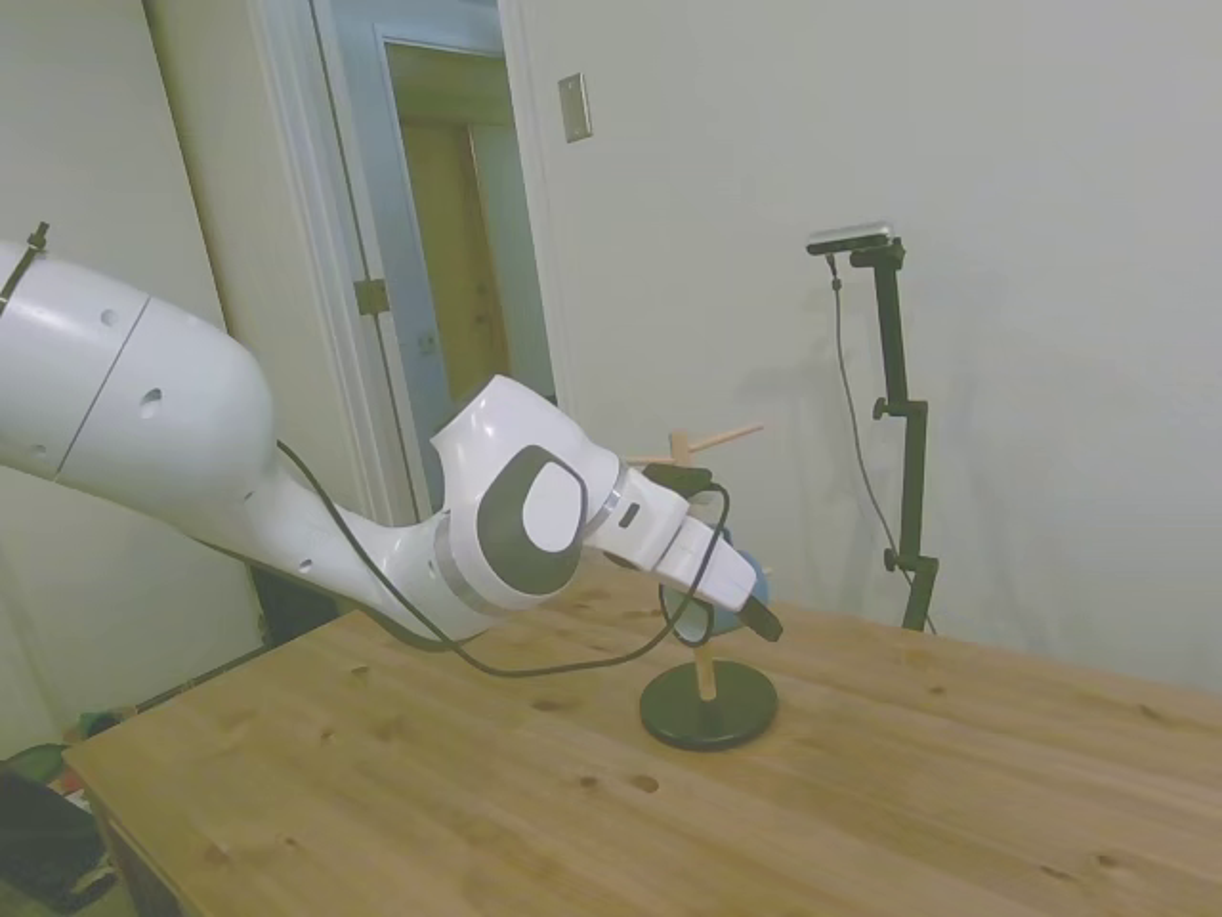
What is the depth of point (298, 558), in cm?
51.4
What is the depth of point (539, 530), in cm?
50.6
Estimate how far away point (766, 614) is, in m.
0.658
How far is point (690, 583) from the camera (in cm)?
56.3
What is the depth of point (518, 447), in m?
0.545
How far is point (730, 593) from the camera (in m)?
0.574
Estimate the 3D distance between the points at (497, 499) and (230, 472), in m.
0.163
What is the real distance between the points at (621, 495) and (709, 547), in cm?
8.0
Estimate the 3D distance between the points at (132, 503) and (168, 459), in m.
0.045
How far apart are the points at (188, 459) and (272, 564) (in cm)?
14.3
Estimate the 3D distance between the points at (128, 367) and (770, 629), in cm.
51.7
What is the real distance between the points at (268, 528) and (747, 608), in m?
0.382
